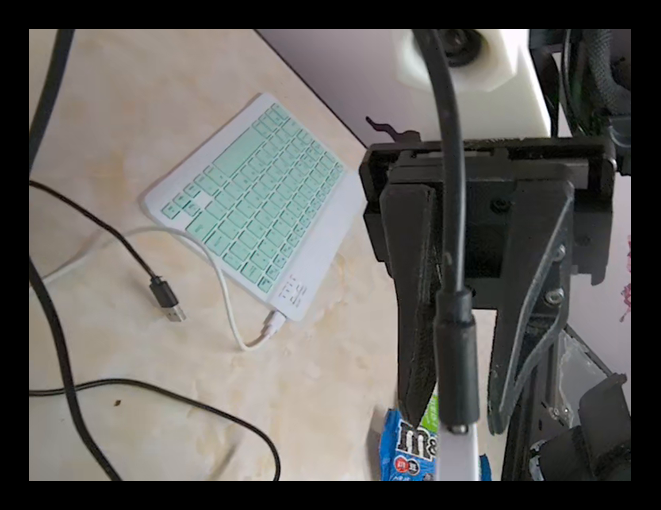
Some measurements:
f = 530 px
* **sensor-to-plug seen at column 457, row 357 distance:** 8.1 centimetres.
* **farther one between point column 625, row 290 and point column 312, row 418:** Point column 625, row 290.
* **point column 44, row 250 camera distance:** 39.1 centimetres.
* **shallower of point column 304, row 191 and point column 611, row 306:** Point column 304, row 191.
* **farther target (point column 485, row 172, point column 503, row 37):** Point column 485, row 172.
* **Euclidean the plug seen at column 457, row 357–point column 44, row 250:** 36.6 centimetres.
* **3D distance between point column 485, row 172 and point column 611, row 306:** 69.0 centimetres.
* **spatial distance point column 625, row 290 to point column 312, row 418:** 56.5 centimetres.
